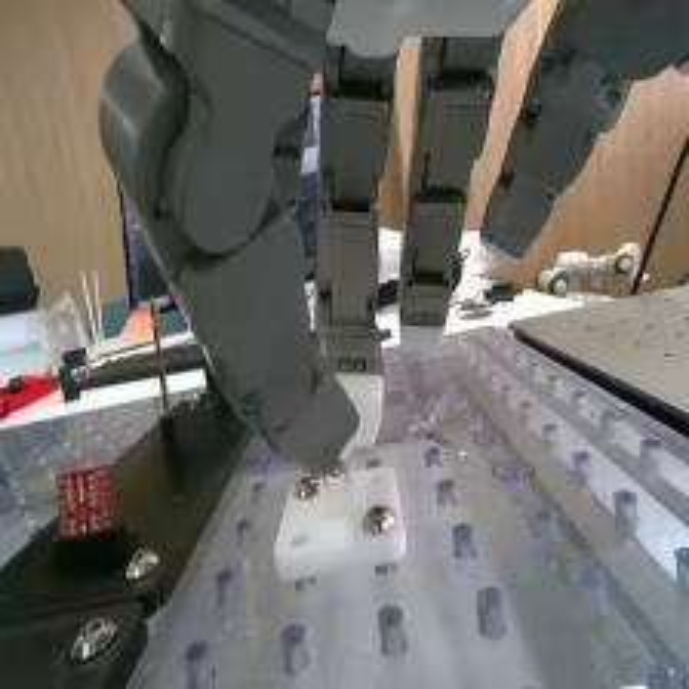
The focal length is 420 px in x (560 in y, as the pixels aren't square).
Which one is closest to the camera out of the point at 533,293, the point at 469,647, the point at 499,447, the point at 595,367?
the point at 469,647

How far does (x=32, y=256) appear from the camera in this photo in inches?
105.10

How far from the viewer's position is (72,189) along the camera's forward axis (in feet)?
8.613

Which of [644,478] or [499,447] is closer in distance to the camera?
[644,478]

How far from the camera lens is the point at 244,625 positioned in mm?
113

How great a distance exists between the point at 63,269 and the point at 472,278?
8.825ft

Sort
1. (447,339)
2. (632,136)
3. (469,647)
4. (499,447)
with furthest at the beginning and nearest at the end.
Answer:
(632,136), (447,339), (499,447), (469,647)

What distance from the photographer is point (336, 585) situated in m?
0.120

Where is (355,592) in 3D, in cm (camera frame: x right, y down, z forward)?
(0.2, 5.2, 11.6)

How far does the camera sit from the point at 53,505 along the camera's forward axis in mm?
208

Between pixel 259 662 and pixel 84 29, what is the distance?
321.8 cm

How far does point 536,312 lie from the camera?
67.1cm

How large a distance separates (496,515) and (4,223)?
134.12 inches

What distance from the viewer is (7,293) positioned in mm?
1133

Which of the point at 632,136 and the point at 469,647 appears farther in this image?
the point at 632,136

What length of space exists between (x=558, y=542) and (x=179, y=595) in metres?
0.113

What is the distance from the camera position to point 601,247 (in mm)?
2578

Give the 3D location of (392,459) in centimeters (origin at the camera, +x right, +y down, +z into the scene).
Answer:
(1.8, 3.8, 18.1)

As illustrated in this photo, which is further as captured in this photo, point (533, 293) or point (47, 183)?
point (47, 183)

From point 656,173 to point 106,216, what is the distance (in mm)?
3426

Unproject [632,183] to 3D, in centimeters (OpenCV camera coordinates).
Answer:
(173.3, -73.9, 255.7)

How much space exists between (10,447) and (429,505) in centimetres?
32.8

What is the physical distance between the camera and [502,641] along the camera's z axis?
0.310 feet
